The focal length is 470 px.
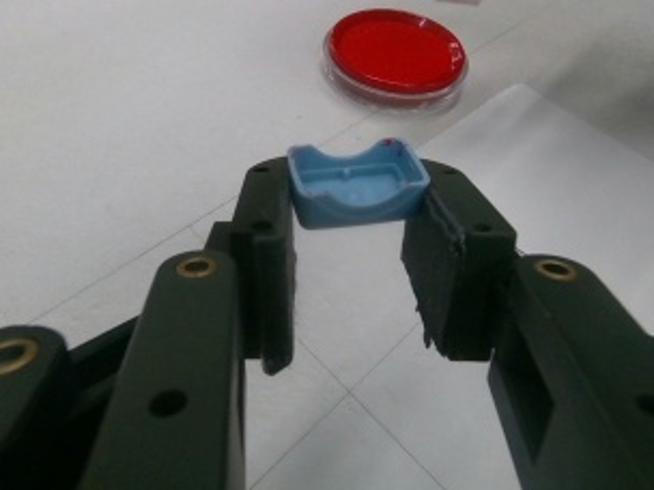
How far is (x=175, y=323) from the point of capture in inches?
2.58

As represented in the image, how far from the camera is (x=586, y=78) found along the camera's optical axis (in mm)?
285

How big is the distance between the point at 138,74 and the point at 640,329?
0.25m

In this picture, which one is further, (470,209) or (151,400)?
(470,209)

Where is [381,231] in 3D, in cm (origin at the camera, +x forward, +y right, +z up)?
(20.1, 2.3, 0.6)

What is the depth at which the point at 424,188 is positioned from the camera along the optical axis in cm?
10.2

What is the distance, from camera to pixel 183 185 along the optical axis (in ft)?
0.67

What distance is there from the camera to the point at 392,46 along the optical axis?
0.26 meters

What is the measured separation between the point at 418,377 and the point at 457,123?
0.14 metres

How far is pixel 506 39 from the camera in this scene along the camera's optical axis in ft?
0.99

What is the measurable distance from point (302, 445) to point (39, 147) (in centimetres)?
17.4

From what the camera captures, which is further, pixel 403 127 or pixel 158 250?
pixel 403 127

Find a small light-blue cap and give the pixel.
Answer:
[358,183]

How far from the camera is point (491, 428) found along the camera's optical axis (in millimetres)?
156

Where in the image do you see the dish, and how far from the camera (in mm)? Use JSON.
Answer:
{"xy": [394, 50], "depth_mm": 258}

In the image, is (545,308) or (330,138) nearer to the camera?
(545,308)

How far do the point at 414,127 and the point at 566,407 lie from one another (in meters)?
0.20

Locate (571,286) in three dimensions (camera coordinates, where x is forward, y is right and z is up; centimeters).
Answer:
(7.5, 3.9, -0.7)

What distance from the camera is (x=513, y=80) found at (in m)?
0.28
